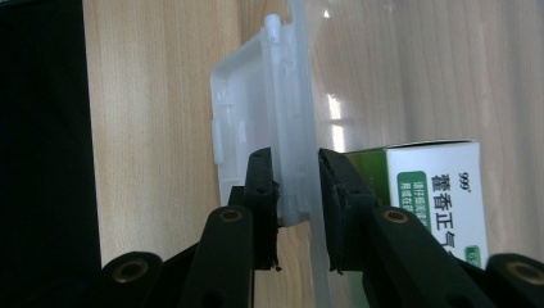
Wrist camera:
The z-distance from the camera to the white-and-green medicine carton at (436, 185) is 3 inches.
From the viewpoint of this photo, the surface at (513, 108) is 7 inches away.
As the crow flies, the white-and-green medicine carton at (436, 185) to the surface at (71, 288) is 10 inches.
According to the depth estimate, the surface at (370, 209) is 3 inches from the camera.
